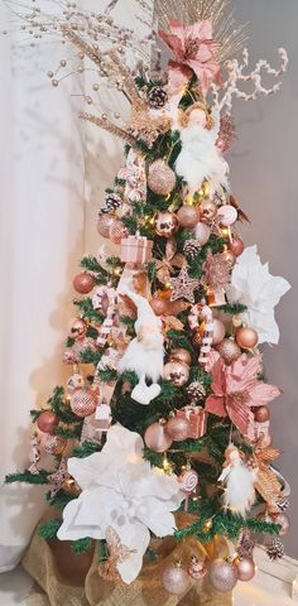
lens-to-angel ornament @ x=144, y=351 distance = 158 centimetres
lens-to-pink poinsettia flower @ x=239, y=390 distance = 163 centimetres
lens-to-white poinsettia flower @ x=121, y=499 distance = 161 centimetres
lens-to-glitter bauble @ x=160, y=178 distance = 163 centimetres
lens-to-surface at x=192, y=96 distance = 171 centimetres
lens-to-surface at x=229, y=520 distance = 161 centimetres
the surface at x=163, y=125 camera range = 165 centimetres
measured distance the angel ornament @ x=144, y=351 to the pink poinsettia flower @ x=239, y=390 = 20 centimetres
